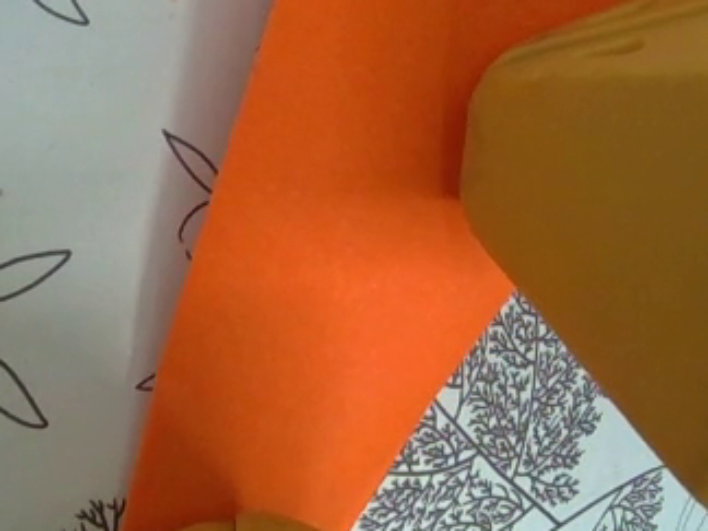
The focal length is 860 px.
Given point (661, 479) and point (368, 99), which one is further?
point (661, 479)

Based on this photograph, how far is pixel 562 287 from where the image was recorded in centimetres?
7.7

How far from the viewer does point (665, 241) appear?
6.6 cm

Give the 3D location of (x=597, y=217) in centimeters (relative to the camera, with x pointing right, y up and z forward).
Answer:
(1.9, 0.4, 7.2)

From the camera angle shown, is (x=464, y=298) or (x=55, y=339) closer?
(x=55, y=339)

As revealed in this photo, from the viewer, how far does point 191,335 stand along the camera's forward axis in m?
0.09

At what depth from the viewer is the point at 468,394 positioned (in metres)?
0.12

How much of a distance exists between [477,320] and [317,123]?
0.04m

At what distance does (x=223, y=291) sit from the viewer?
8.5 cm

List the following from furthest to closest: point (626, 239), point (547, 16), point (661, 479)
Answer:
point (661, 479) > point (547, 16) > point (626, 239)

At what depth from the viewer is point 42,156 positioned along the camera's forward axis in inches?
2.91

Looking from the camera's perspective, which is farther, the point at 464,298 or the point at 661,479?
the point at 661,479

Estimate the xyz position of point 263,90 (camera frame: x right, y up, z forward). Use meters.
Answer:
(-0.009, 0.017, 0.082)

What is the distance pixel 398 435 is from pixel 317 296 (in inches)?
1.03

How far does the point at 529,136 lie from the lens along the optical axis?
0.08 metres

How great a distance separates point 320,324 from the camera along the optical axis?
0.09m

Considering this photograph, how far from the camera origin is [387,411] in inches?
4.03

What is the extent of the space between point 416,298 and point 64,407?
1.56 inches

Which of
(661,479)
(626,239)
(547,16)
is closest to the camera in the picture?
(626,239)

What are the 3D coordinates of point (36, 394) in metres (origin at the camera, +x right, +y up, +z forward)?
(-0.030, -0.012, 0.078)

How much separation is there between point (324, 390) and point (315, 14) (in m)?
0.04
